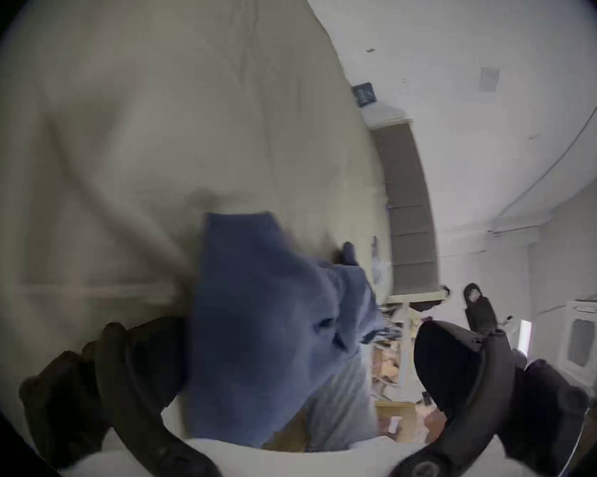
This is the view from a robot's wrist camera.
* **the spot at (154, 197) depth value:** 3.2 inches
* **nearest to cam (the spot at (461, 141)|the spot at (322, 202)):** The spot at (322, 202)
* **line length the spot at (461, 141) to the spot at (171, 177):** 81.2 inches
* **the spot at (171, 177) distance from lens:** 3.5 inches
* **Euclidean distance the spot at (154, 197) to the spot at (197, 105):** 2.6 inches
